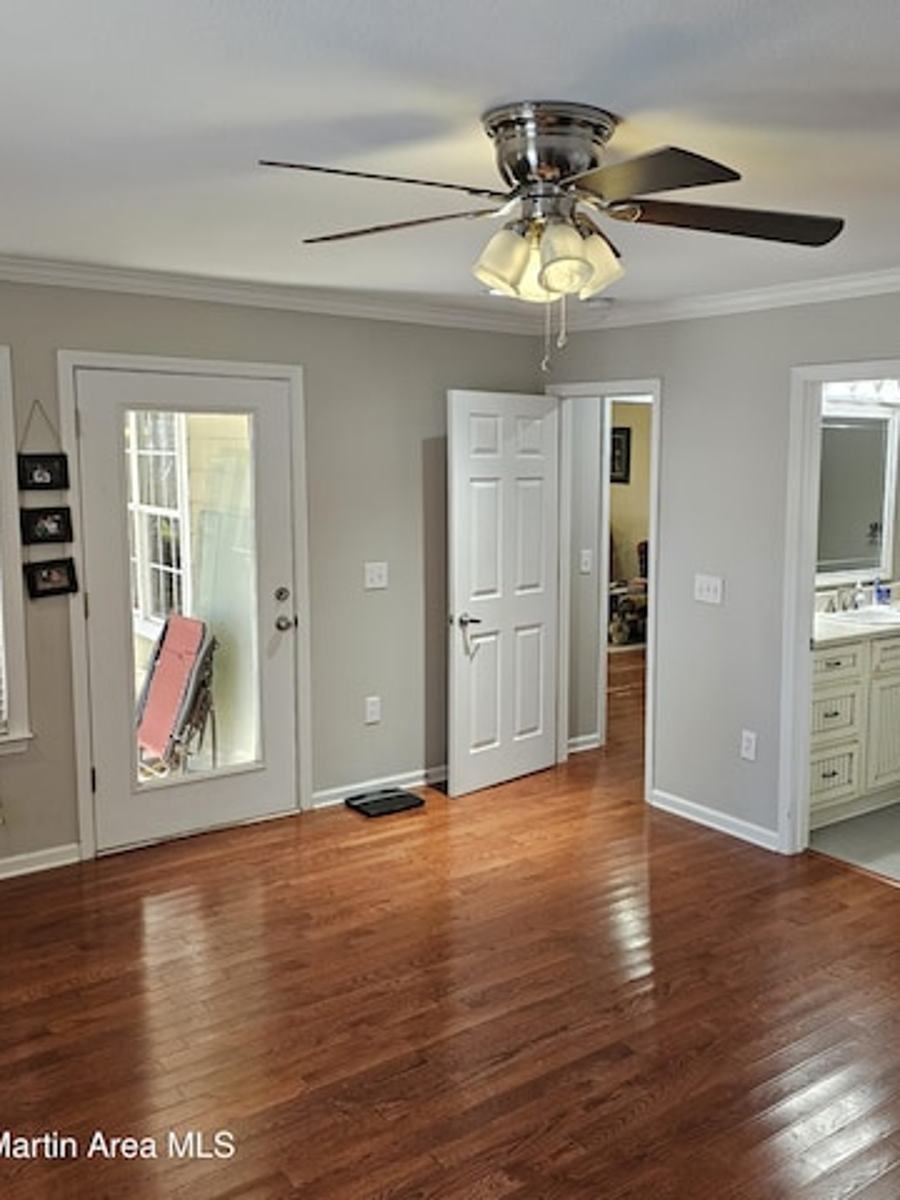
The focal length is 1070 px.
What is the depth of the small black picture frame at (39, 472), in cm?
400.0
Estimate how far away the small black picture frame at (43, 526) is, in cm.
403.5
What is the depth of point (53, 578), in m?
4.06
